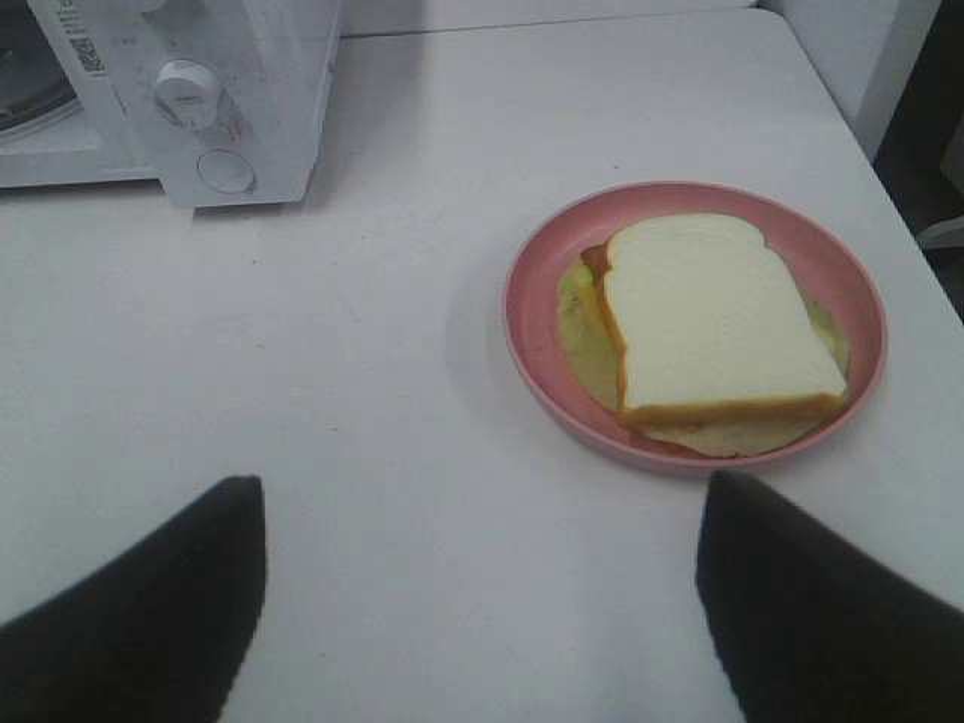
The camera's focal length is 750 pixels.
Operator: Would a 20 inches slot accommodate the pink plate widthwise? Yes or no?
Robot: yes
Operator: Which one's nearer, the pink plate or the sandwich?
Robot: the sandwich
